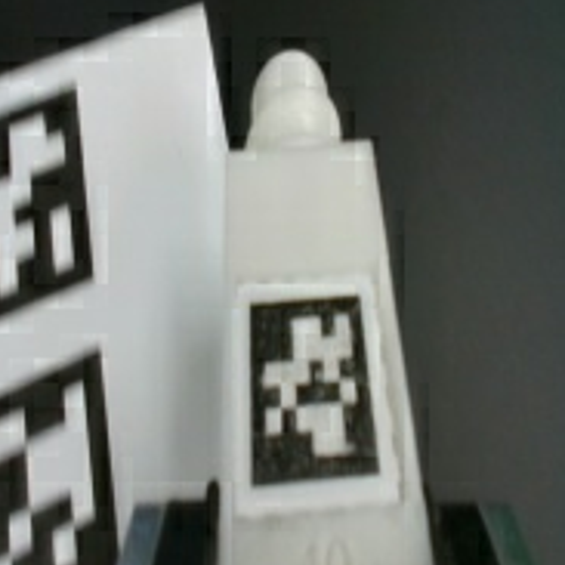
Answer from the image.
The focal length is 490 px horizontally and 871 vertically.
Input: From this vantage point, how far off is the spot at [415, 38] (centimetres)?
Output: That's 19.3 centimetres.
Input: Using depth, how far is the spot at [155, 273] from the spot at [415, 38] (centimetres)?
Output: My estimate is 11.2 centimetres.
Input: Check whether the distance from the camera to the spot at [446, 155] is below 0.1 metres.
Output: Nope.
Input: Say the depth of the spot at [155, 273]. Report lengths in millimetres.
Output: Its depth is about 164 millimetres.
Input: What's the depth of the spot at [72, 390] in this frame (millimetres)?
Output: Its depth is about 154 millimetres.
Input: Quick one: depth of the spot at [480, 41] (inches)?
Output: Approximately 7.6 inches.
